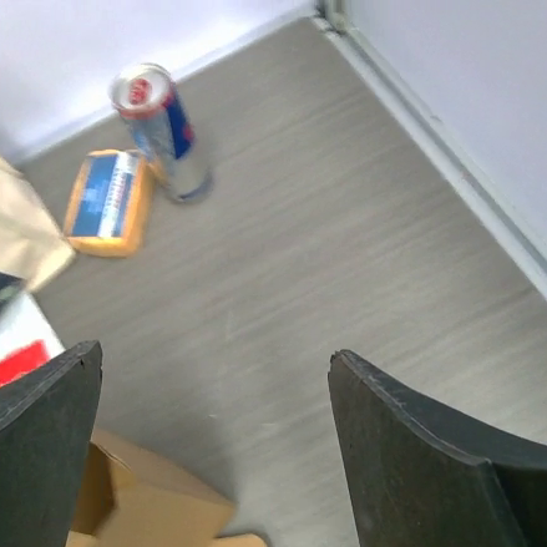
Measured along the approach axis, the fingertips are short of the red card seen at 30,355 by 17.2 cm.
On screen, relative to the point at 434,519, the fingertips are higher.
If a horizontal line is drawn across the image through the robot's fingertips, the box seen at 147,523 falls below it.
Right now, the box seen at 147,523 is 14.1 cm from the gripper tips.
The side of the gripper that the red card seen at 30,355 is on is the left.
